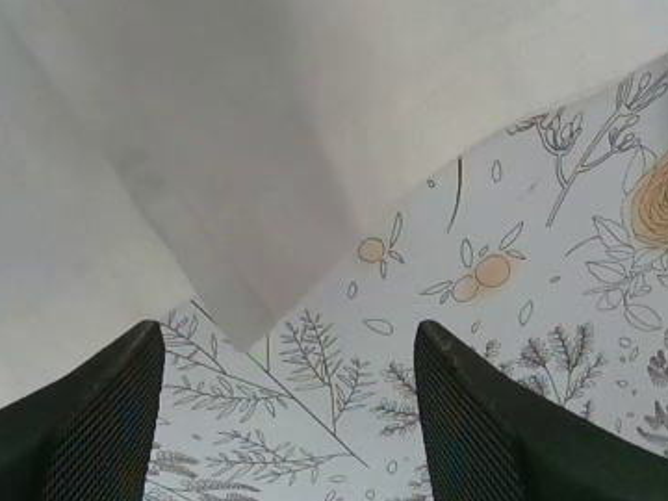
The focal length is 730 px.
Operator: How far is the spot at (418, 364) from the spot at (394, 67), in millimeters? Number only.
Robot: 76
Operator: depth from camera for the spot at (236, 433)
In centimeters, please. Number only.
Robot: 24.0
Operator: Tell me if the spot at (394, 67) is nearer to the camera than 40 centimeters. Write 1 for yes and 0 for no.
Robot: 1
